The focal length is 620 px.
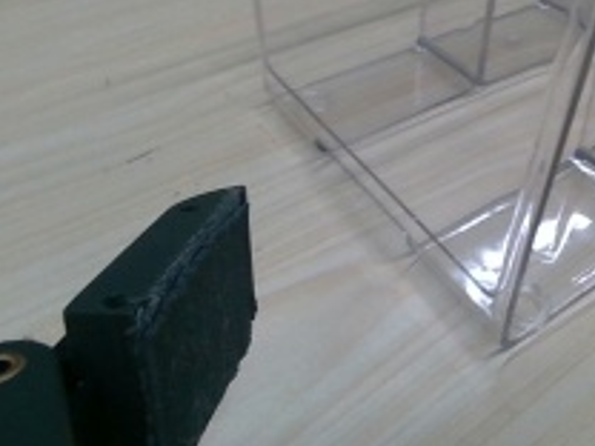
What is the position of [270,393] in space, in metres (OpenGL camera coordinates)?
(-0.006, -0.046, -0.177)

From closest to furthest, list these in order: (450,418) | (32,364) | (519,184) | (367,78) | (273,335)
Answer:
1. (32,364)
2. (450,418)
3. (273,335)
4. (519,184)
5. (367,78)

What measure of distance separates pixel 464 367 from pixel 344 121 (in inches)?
4.60

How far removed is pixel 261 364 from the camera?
183 mm

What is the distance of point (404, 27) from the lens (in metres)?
0.297

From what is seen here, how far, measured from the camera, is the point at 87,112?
26.8cm

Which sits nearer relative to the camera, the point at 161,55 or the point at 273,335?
the point at 273,335

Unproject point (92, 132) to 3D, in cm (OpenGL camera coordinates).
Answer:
(-7.8, 3.6, -26.0)

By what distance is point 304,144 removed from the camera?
244mm

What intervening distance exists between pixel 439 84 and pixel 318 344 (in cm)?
13.6

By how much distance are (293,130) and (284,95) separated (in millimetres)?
23

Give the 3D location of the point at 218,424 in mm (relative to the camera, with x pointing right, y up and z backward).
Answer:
(-19, -52, -173)

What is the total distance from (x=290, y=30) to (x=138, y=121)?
8.8 centimetres

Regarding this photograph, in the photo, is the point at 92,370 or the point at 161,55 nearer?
the point at 92,370

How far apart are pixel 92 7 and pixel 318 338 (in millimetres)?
227

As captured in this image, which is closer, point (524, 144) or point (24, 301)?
point (24, 301)

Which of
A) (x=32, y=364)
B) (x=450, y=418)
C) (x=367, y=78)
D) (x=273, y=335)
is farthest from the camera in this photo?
(x=367, y=78)

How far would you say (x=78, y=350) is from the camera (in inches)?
2.85

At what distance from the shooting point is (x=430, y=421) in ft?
0.543

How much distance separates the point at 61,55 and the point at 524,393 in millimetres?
246

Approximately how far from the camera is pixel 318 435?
0.548ft

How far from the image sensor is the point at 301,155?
0.240 metres

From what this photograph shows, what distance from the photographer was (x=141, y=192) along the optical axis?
9.22 inches
